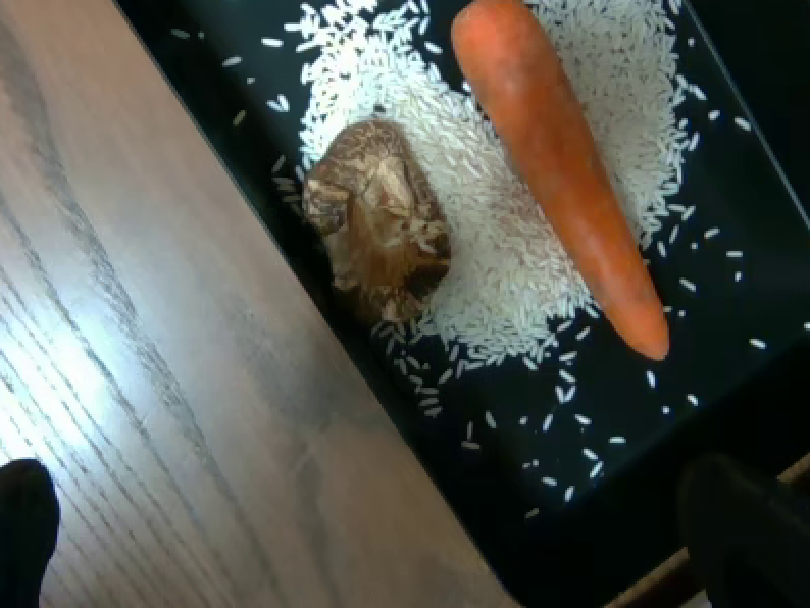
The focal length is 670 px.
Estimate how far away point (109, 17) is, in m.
0.219
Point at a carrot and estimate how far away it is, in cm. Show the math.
Position in the image: (509, 56)
Edges: (475, 0), (667, 351)
Apparent span = √((667 - 475)² + (351 - 0)²) = 400 px
Real span ≈ 13.6 cm
Distance from the camera = focal length · real span / apparent span = 670 · 13.6 / 400 = 22.8 cm
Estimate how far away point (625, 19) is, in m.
0.241
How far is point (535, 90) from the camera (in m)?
0.210
